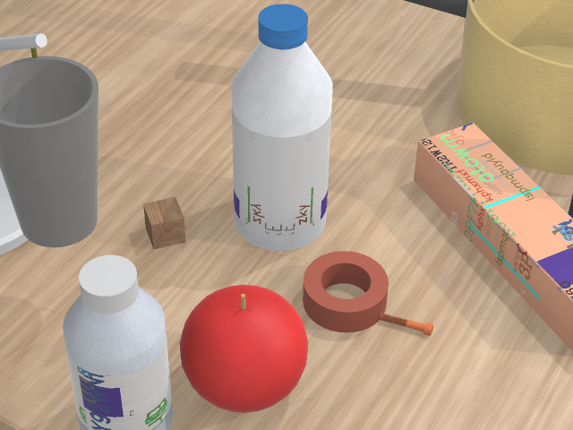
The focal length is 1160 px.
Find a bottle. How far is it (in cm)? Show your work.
Position in the image: (281, 135)
Edges: (232, 127), (330, 127)
Apparent size = 330 − 232 = 98 px
Physical size ≈ 6.3 cm
Depth = focal length × physical size / apparent size = 1160 × 6.3 / 98 = 74.6 cm
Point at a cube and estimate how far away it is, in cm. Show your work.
Position in the image: (164, 222)
Edges: (160, 200), (169, 245)
Apparent size = √((169 − 160)² + (245 − 200)²) = 46 px
Physical size ≈ 3.2 cm
Depth = focal length × physical size / apparent size = 1160 × 3.2 / 46 = 80.7 cm
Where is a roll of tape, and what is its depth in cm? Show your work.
Position in the image: (339, 308)
Edges: (303, 291), (387, 291)
Apparent size = 387 − 303 = 84 px
Physical size ≈ 5.3 cm
Depth = focal length × physical size / apparent size = 1160 × 5.3 / 84 = 73.2 cm
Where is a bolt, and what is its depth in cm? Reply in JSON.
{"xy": [408, 323], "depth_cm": 73.4}
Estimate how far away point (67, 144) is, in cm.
63.5
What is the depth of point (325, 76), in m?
0.728
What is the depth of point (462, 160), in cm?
80.3
